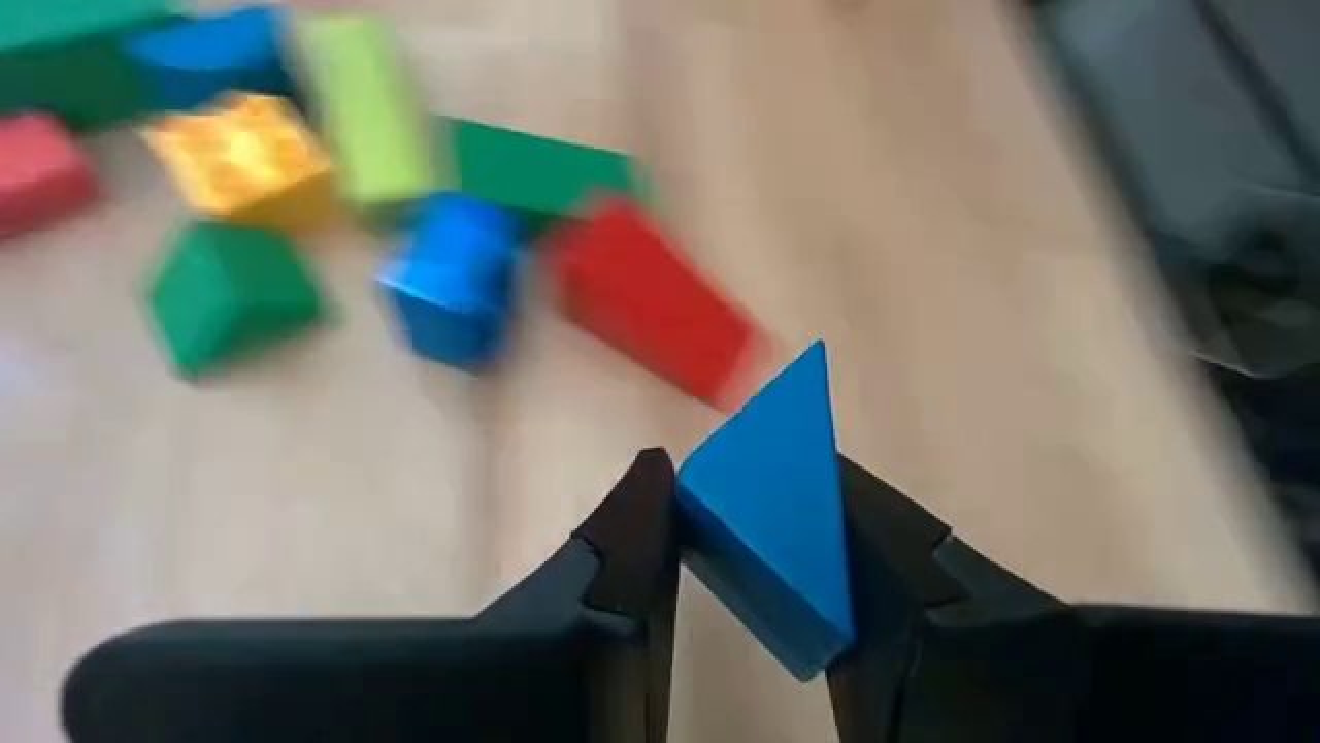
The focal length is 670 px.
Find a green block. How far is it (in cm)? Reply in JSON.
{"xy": [236, 298], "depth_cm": 15.8}
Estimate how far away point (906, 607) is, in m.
0.064
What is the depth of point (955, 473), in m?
0.189
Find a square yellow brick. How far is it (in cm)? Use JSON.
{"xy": [244, 157], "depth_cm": 17.2}
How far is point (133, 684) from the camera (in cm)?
3.6
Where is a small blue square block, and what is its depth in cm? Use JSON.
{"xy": [446, 279], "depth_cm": 15.6}
